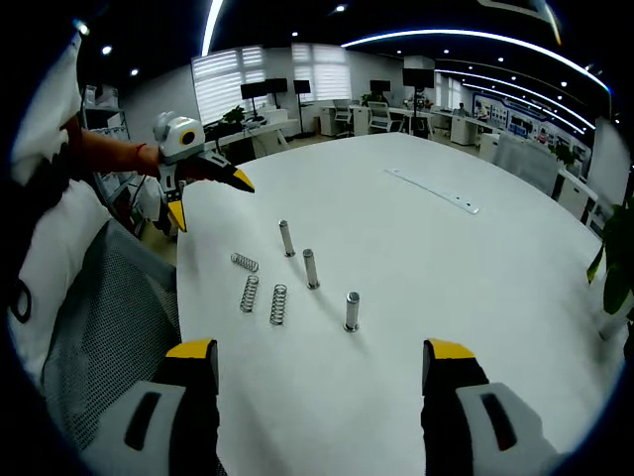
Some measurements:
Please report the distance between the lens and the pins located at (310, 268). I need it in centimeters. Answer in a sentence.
The distance between the lens and the pins located at (310, 268) is 24.4 centimeters.
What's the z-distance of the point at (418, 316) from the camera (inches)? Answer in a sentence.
From where the picture was taken, the point at (418, 316) is about 8.5 inches away.
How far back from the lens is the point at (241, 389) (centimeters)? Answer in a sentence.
The distance between the lens and the point at (241, 389) is 16.6 centimeters.
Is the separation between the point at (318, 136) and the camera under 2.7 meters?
no
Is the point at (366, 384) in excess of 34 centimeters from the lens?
no
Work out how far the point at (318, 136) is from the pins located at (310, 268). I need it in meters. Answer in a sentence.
Measured in 3D, the distance from the point at (318, 136) to the pins located at (310, 268) is 5.025 meters.
